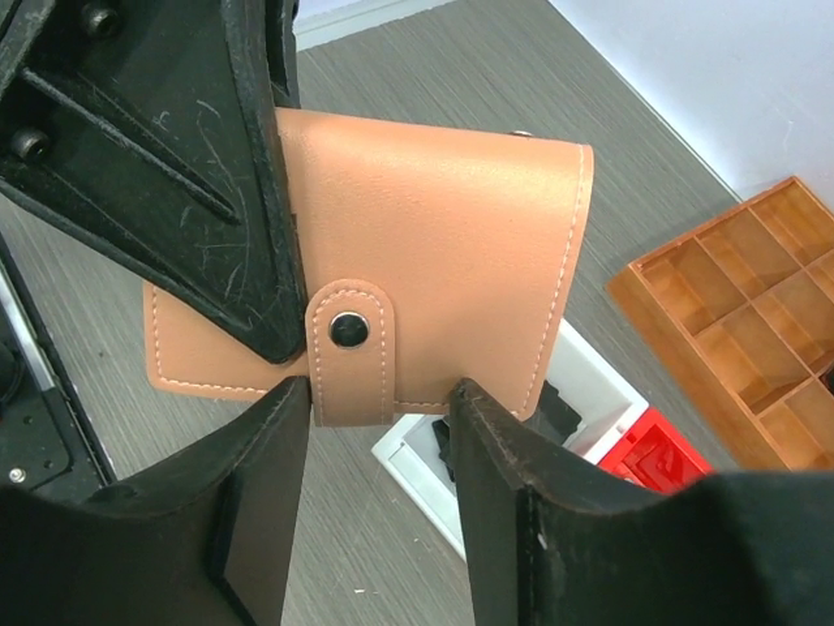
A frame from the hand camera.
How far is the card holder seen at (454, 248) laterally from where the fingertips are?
18 mm right.

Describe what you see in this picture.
Black grippers are around a peach-coloured leather-like case with a snap strap, above a grey wood-grain surface with a divided wooden tray, a white container holding dark items and something red.

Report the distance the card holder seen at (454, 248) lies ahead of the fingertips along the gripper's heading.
11 mm.

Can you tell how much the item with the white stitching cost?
No, the photo doesn't show its price.

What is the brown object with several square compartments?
A wooden divided tray.

